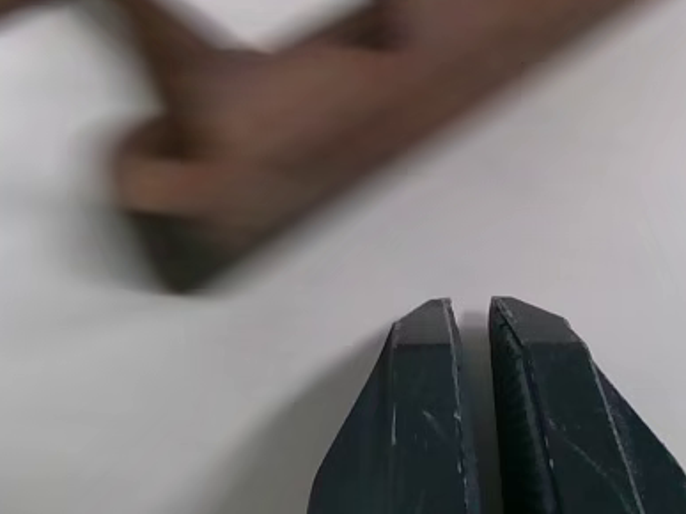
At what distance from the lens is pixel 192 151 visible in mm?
109

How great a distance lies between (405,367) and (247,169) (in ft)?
0.15

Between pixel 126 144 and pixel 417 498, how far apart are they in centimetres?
7.3

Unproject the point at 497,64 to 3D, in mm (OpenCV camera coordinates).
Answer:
(30, -37, 134)

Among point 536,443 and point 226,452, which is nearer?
point 536,443

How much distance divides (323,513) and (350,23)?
90mm

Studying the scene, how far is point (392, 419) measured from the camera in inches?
2.76

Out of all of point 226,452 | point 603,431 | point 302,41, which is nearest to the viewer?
point 603,431

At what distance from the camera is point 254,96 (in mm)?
115

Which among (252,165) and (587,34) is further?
(587,34)

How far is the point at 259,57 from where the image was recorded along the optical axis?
4.76 inches

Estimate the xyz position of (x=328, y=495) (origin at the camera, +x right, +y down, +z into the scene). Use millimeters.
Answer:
(-1, 22, 64)

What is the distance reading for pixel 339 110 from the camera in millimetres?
116

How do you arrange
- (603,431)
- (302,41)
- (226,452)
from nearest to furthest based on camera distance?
(603,431), (226,452), (302,41)

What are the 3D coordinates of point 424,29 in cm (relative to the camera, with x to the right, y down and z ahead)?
(1.5, -4.1, 12.4)

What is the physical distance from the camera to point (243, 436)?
3.75 inches

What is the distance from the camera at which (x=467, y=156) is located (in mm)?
129

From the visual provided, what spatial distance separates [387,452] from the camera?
6.6 centimetres

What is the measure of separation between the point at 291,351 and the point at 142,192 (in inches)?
1.27

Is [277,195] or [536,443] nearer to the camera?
[536,443]

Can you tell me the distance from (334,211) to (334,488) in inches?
2.57

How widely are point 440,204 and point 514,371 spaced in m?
0.05

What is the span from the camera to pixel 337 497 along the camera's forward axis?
2.52 inches
